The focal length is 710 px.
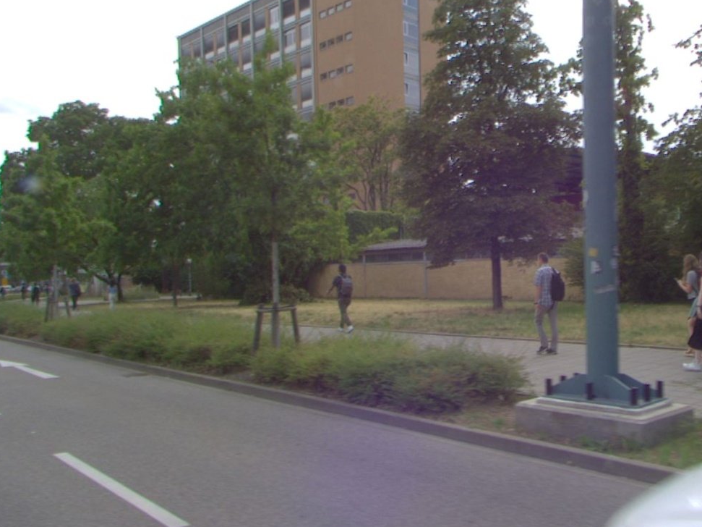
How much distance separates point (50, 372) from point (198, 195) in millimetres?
25246

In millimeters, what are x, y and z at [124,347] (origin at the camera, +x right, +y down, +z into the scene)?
(-4689, 1718, 15992)

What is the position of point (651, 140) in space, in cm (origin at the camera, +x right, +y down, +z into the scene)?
(1124, -449, 2537)

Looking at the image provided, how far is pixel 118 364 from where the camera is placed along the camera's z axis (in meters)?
15.8

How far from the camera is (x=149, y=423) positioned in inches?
340

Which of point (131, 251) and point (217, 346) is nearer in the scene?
point (217, 346)

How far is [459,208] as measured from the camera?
75.8 feet

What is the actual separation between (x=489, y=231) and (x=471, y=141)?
2.81 meters

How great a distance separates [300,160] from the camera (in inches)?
477

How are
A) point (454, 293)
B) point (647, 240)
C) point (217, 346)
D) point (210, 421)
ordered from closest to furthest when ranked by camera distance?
point (210, 421) < point (217, 346) < point (647, 240) < point (454, 293)

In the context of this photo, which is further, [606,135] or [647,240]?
[647,240]

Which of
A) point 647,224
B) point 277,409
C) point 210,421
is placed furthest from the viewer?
point 647,224

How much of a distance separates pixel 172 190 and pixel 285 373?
82.7 ft

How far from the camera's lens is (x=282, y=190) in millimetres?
12210

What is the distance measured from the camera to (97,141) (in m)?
78.8

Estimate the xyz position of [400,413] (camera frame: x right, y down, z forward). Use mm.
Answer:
(567, 1642, 8051)

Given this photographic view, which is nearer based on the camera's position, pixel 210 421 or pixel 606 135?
pixel 606 135

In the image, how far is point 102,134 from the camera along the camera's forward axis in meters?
79.2

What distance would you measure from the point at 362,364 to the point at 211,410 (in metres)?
2.06

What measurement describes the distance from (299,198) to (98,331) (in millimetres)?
8283

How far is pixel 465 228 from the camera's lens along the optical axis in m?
26.5

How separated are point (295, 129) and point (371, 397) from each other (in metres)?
4.71

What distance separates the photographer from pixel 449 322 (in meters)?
19.4
